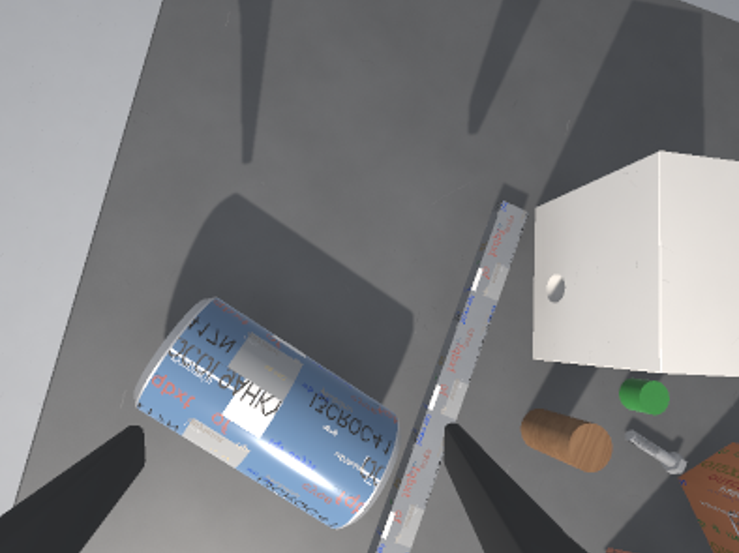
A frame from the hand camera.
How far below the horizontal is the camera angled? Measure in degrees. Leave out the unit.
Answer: 75
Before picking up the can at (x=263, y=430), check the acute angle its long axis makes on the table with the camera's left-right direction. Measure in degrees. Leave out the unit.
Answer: 33
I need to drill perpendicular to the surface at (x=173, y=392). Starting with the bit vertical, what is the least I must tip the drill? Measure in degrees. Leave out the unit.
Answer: 22
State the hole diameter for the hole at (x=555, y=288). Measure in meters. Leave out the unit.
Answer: 0.02
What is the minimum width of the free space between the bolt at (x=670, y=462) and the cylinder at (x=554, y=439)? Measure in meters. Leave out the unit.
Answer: 0.05
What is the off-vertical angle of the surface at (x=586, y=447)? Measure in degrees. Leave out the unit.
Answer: 90
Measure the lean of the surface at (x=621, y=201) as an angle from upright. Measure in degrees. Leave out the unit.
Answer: 0
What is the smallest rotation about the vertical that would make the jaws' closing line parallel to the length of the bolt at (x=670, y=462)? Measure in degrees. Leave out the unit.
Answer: 32
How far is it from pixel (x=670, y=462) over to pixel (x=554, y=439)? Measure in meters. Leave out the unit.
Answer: 0.11
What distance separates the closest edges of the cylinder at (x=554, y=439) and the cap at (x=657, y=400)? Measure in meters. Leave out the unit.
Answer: 0.05
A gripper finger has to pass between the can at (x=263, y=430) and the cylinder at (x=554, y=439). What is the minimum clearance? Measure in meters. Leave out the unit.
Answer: 0.09
